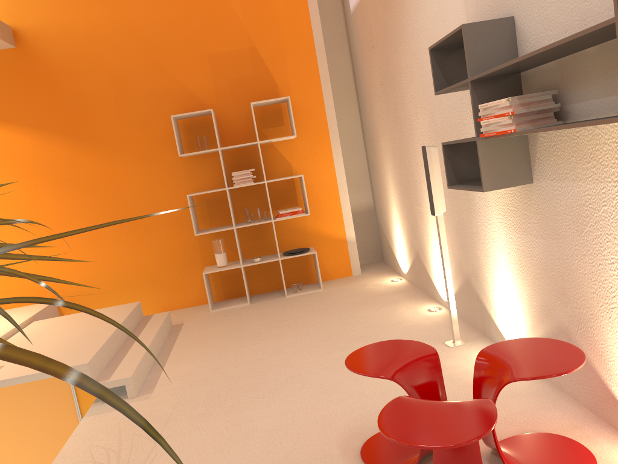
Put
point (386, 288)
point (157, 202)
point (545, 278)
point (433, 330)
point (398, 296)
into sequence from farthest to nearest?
point (157, 202) > point (386, 288) > point (398, 296) > point (433, 330) > point (545, 278)

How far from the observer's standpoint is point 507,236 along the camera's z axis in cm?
298

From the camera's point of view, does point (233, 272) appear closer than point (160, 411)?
No

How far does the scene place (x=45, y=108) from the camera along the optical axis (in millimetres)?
5457

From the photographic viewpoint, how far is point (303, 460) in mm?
2473

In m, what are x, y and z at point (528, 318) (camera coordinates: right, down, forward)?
(1.20, 0.47, 2.91)

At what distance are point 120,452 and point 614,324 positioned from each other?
2.48 m

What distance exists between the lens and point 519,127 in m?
2.19

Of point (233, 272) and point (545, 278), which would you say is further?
point (233, 272)

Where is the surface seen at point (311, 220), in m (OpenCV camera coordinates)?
(0.02, -0.13, 5.87)

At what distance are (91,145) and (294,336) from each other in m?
3.04

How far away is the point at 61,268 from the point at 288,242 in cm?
242

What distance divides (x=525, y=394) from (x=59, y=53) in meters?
5.22

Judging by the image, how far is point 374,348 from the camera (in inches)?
97.3

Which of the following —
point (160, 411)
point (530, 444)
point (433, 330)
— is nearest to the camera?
point (530, 444)

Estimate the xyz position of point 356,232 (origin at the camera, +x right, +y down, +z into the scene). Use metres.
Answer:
(0.57, 0.00, 6.45)

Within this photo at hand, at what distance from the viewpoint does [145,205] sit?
5671 mm

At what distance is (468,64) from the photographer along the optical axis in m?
2.50

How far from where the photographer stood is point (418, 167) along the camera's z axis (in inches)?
171

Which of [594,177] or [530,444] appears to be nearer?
[594,177]

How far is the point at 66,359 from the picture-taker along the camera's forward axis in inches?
145

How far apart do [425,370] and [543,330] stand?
89cm

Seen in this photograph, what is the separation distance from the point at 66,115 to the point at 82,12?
1038mm
